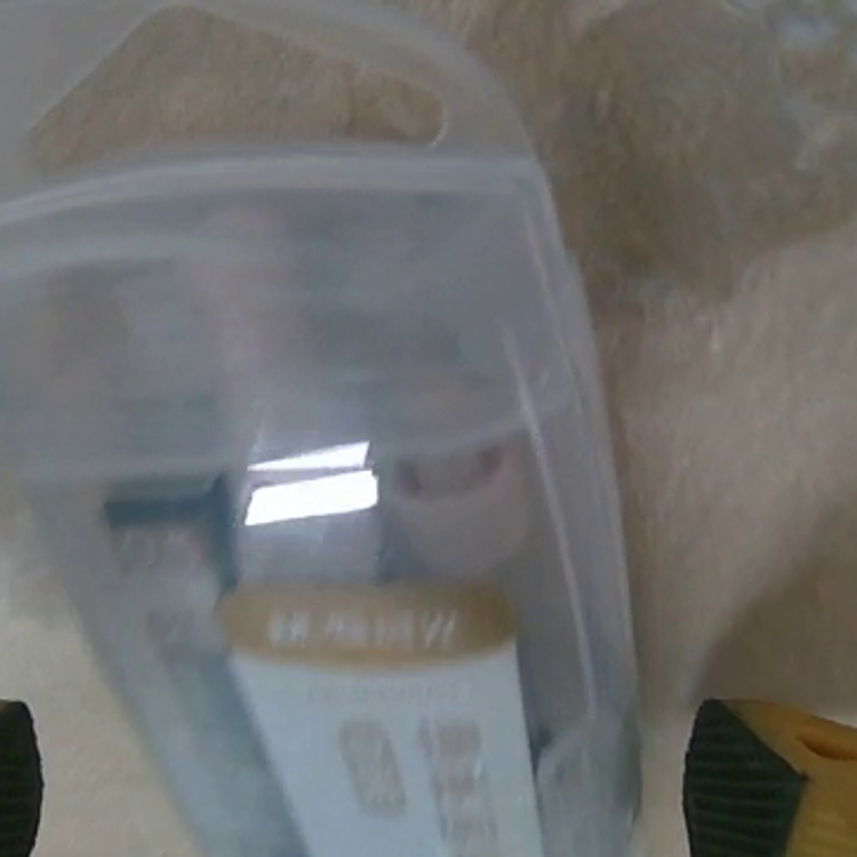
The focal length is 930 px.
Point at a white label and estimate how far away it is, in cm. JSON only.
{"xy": [384, 695], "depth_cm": 7.1}
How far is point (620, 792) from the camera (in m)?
0.092
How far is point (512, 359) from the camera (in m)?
0.067
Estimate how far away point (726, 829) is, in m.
0.085
